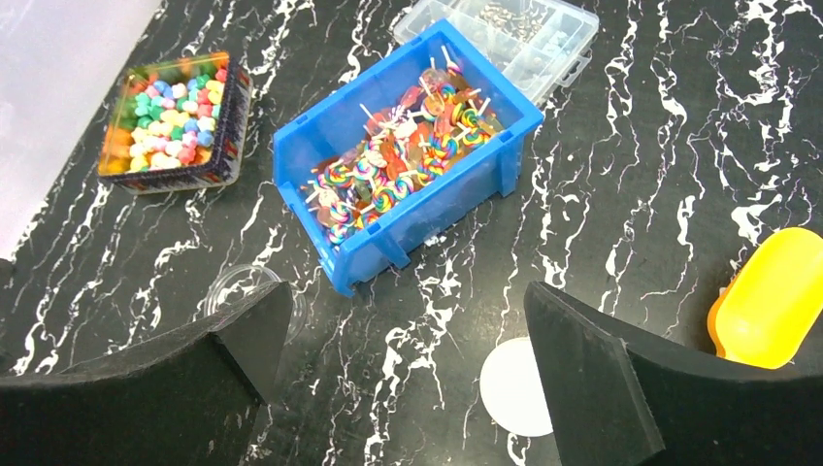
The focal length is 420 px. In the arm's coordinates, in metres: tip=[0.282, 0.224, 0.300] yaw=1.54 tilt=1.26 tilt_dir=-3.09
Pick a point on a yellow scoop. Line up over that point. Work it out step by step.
Yellow scoop: pixel (764, 313)
Spot straight below the gripper: (476, 360)
Offset right in the image ~ 0.236 m
Offset up in the image ~ 0.027 m
Image right, in the arm's axes = (cos(yaw), sin(yaw)) = (cos(1.54), sin(1.54)) = (0.031, 1.000)
Image up, in the arm's axes = (-sin(yaw), cos(yaw)) = (-1.000, 0.031)
Move = offset right * image right + offset up * image up = 0.236 * (0.031, 1.000) + 0.027 * (-1.000, 0.031) = (-0.020, 0.237) m
Target = tip + move = (0.282, 0.224) + (-0.020, 0.237) = (0.262, 0.461) m
Distance to move = sqrt((-0.020)**2 + 0.237**2) = 0.238 m
Already lined up (within 0.02 m)? 0.238 >= 0.02, so no
